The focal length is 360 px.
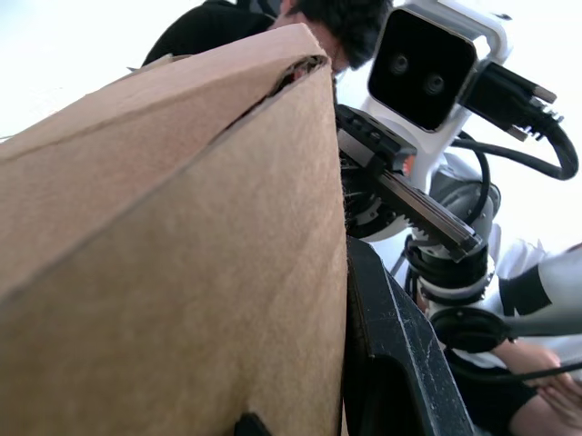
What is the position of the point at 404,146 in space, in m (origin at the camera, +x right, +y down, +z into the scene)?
(0.046, -0.028, 0.145)

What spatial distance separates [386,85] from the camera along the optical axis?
147 millimetres

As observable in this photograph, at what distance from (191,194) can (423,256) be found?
26.9cm

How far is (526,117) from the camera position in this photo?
13.7cm

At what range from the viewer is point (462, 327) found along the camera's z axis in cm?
31.6

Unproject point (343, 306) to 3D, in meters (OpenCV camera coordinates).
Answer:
(0.009, 0.016, 0.065)

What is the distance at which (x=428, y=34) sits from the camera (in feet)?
0.430

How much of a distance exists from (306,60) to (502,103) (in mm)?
112

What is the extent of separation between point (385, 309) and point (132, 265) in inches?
1.71

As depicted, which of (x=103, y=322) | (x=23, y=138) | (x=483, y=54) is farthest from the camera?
(x=483, y=54)

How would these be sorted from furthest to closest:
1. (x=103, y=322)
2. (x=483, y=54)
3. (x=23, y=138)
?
(x=483, y=54) → (x=23, y=138) → (x=103, y=322)

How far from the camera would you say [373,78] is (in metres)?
0.150

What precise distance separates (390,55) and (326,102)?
0.096 meters

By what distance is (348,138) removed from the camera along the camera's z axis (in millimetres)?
150

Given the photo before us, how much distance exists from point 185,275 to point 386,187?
0.361ft

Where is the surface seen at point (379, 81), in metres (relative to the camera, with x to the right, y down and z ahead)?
(0.037, -0.055, 0.148)

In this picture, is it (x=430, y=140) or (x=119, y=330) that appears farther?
(x=430, y=140)

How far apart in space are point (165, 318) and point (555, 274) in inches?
13.82

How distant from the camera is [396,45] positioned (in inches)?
5.51

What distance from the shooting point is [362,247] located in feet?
0.259

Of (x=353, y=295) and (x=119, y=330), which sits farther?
(x=353, y=295)

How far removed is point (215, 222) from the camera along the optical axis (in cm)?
5.3

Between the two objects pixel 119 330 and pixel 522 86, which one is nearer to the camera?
pixel 119 330
